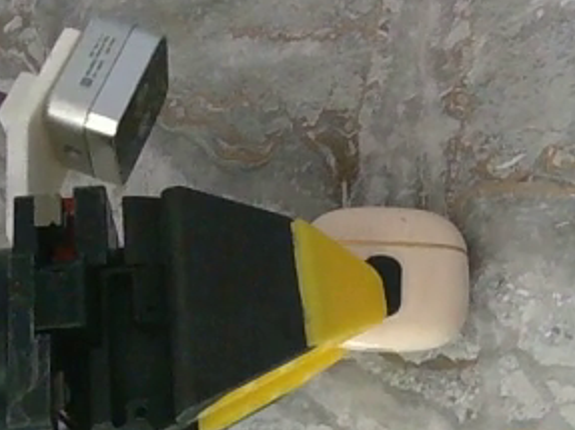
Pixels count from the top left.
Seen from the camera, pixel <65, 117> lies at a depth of 224 millimeters.
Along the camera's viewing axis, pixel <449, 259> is 241 millimeters out.
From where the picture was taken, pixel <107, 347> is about 196 millimeters away.
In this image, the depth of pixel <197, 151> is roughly 335 millimeters.
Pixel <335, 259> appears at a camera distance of 217 millimeters.
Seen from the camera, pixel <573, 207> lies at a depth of 235 millimeters.
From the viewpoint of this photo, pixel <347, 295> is 216 millimeters away.
